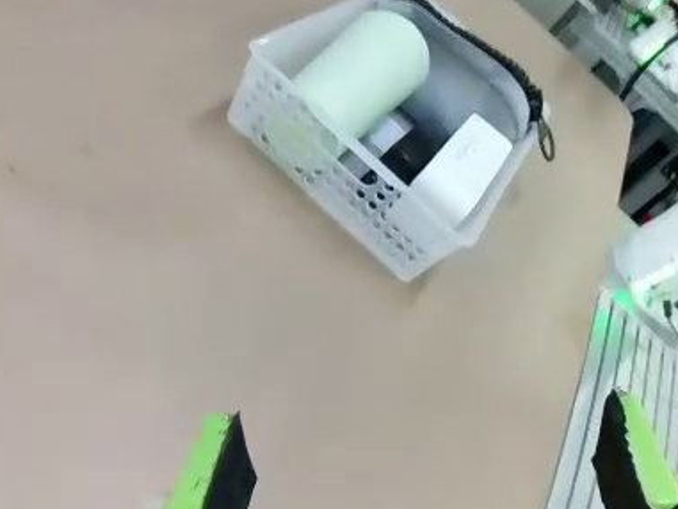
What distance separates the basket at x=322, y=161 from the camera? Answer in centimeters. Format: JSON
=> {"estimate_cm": 46.0}
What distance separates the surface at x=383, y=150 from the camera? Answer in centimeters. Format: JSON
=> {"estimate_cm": 56.1}
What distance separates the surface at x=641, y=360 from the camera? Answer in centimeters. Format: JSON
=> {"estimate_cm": 84.8}
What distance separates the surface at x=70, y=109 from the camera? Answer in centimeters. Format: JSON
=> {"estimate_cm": 41.6}
